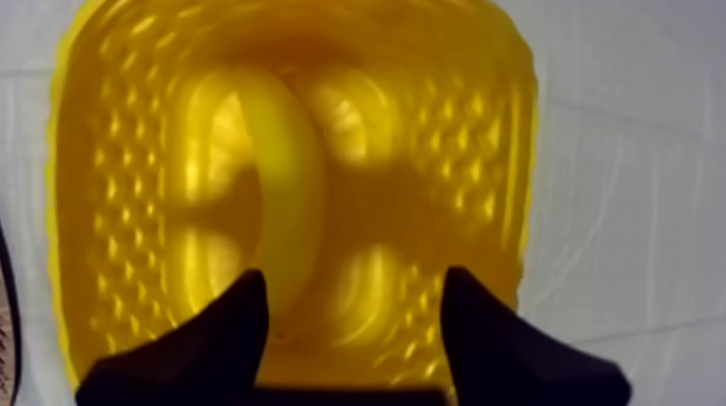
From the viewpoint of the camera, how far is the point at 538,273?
28.0 centimetres

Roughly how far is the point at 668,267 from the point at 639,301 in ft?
0.14

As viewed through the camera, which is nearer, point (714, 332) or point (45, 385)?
point (45, 385)

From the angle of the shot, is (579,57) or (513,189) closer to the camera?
(513,189)

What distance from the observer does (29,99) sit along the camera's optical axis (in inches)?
8.17

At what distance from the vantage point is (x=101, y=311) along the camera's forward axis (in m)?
0.15

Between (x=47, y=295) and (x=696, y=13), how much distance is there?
1.858 feet

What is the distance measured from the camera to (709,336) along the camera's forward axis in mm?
334

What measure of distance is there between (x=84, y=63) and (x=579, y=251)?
312mm

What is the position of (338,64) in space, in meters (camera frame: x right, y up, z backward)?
(-0.012, 0.071, -0.213)

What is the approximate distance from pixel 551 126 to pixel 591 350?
0.599 feet

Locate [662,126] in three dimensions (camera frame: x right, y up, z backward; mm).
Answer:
(243, 63, -288)

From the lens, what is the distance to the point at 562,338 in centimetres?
29.2

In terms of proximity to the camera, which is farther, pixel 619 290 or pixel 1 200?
pixel 619 290

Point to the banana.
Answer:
(277, 161)

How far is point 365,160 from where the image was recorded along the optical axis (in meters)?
0.23

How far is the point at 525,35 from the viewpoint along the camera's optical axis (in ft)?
0.84

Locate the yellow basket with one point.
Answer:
(509, 161)

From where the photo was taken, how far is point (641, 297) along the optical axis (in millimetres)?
303
